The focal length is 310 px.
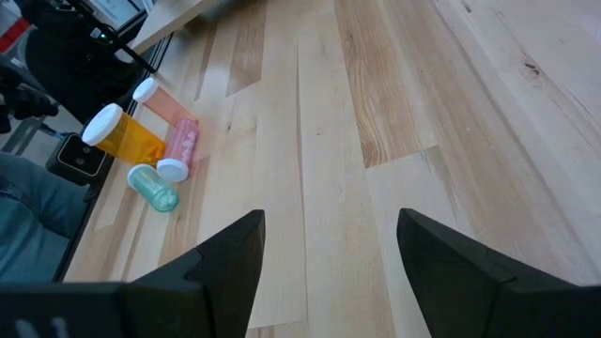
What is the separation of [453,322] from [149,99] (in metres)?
0.294

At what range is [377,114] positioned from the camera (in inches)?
8.12

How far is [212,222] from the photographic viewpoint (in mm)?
232

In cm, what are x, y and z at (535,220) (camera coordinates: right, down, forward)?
(10.1, 2.1, 13.0)

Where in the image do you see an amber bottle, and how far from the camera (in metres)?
(123, 136), 0.282 metres

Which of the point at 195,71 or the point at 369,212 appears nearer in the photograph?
the point at 369,212

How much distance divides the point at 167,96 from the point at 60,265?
21.4 centimetres

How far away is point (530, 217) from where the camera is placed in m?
0.132

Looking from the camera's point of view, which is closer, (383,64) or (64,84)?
(383,64)

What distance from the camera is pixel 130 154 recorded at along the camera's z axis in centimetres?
29.2

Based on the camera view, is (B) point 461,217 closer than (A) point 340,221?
Yes

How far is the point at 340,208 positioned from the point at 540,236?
96 mm

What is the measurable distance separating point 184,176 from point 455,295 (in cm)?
25.2

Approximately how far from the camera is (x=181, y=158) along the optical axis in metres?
0.283

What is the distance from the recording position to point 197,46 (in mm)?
456

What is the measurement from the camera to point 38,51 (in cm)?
122.4

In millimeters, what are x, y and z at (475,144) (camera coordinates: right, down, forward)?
(93, -14, 161)

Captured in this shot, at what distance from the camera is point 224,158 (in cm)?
26.8
